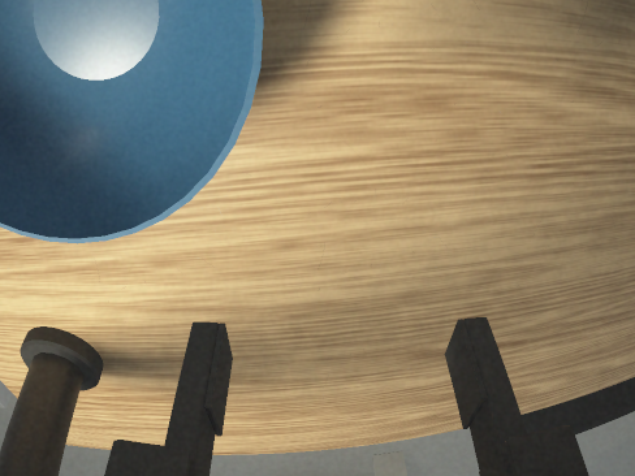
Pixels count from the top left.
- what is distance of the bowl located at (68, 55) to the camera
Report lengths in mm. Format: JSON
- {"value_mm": 194}
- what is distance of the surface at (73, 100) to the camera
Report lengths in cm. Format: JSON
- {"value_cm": 20.8}
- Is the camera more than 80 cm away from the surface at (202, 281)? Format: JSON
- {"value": false}
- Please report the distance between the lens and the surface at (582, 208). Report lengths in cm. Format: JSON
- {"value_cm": 30.9}
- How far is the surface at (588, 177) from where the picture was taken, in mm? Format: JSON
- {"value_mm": 289}
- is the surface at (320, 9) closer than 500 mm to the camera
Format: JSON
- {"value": true}
